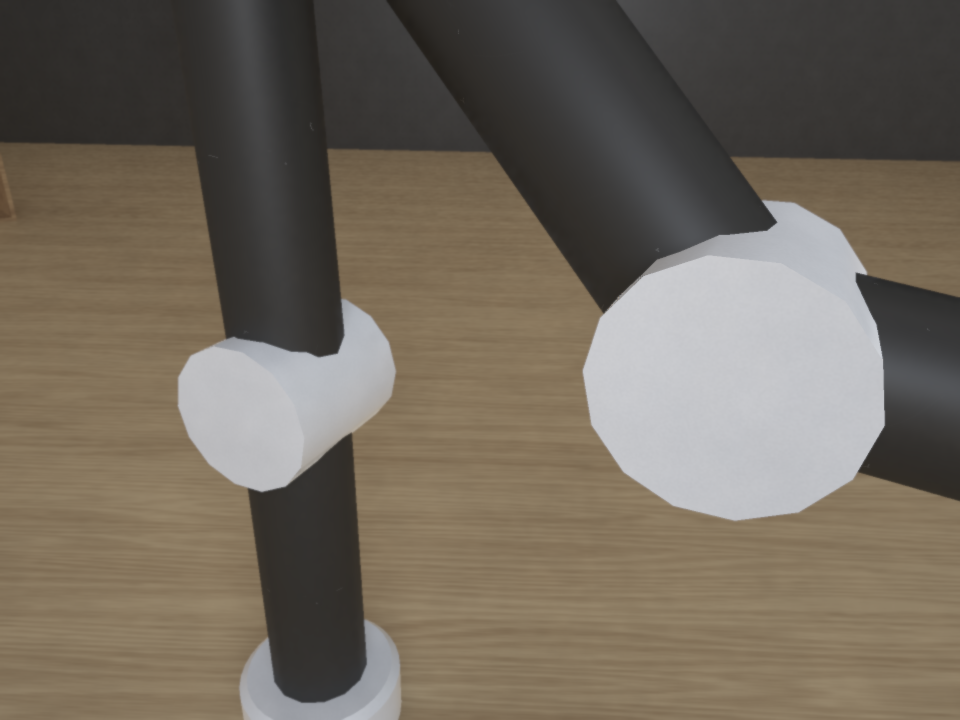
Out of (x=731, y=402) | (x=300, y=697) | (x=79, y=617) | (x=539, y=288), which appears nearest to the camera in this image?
(x=731, y=402)

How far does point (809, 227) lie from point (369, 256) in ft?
3.577

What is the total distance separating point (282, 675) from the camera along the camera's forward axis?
347mm

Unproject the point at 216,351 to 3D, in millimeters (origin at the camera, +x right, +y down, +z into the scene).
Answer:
(-100, -3, 269)

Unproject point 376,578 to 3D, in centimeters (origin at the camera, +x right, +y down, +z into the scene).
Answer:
(-7.1, 14.9, 48.3)

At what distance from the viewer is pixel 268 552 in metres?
0.317

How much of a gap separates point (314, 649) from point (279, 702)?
0.132ft

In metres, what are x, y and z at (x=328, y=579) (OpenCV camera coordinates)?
(-0.069, 0.100, 0.323)

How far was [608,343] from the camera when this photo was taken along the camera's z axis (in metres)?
0.161

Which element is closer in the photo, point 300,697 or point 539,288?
point 300,697

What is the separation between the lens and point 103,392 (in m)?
0.733

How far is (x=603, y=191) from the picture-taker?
0.545 feet

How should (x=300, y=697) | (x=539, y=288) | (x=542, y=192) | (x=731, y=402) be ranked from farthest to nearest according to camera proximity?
(x=539, y=288), (x=300, y=697), (x=542, y=192), (x=731, y=402)

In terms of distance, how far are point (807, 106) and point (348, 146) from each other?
157.2 cm

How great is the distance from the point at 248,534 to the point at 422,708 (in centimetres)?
20.4

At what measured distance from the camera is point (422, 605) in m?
0.460

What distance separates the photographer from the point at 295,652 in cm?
33.6

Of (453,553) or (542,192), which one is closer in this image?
(542,192)

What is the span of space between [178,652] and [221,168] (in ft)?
1.016

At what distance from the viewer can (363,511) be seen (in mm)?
552

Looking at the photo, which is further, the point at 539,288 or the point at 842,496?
the point at 539,288

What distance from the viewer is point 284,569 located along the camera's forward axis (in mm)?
317

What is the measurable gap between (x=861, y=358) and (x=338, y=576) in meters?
0.254
